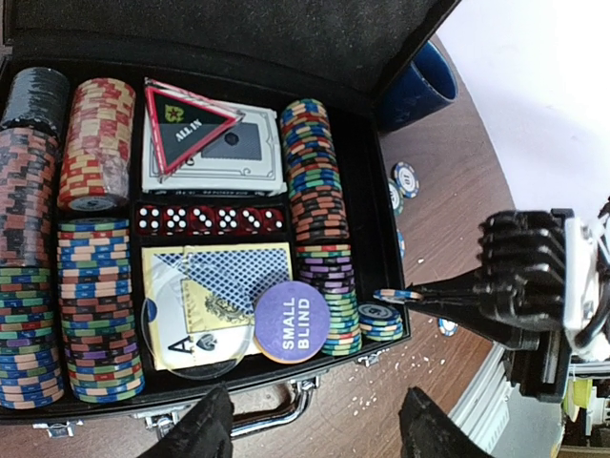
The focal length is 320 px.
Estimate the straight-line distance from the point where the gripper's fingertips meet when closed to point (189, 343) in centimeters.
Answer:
8.9

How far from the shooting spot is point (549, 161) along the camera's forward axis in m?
0.50

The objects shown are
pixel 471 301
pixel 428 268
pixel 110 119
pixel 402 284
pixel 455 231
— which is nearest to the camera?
pixel 110 119

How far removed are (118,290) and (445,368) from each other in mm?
329

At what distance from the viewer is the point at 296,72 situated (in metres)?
0.22

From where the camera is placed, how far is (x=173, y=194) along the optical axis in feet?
0.58

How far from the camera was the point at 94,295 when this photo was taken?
0.12 meters

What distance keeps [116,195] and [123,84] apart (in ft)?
0.22

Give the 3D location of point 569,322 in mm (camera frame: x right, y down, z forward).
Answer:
(70, 23, 67)

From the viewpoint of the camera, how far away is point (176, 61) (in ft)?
0.55

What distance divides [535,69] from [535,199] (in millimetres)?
262

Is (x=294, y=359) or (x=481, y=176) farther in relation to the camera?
(x=481, y=176)

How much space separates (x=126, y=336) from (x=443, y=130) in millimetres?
452

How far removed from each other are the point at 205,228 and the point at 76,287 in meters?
0.08

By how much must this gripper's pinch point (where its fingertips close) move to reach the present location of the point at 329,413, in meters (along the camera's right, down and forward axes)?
(0.011, 0.085, 0.133)

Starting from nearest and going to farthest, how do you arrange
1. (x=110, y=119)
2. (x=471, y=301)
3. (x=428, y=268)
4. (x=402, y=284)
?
(x=110, y=119)
(x=471, y=301)
(x=402, y=284)
(x=428, y=268)

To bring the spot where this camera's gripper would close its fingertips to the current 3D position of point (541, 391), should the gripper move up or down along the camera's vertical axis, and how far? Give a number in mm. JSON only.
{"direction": "down", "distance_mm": 22}

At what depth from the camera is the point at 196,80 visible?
18.0cm

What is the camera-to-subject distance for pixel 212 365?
0.16 metres

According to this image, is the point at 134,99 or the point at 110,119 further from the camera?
the point at 134,99

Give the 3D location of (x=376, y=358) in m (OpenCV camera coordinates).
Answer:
(0.047, 0.089, 0.225)

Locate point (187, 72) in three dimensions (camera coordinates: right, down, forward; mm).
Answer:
(-79, -104, 172)

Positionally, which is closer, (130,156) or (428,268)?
(130,156)

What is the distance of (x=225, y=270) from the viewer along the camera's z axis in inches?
6.78

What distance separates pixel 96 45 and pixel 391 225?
251 millimetres

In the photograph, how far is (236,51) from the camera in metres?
0.19

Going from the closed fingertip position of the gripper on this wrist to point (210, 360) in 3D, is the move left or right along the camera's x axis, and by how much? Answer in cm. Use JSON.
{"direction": "left", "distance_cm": 5.6}
